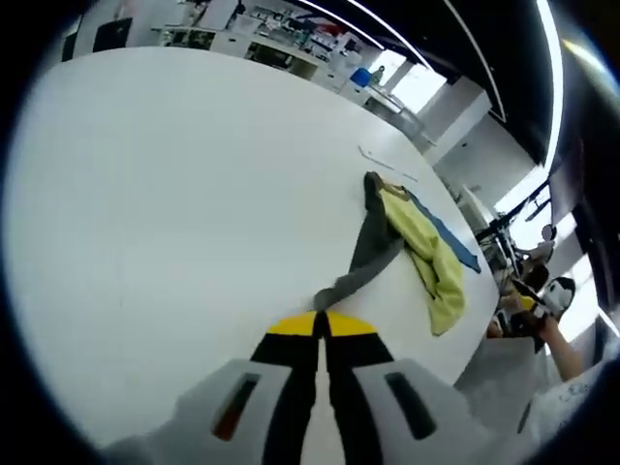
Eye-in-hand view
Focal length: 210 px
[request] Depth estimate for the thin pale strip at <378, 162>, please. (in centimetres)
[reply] Approximately 55.1 cm.
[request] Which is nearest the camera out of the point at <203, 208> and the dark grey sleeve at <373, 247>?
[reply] The point at <203, 208> is closer.
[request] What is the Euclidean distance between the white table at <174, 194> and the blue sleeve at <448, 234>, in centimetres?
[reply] That's roughly 68.2 cm.
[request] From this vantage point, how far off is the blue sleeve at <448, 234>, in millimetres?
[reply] I'd estimate 554 mm.
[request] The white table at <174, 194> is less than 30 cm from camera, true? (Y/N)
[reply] Y
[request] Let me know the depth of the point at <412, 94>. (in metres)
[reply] Depth: 4.683 m.
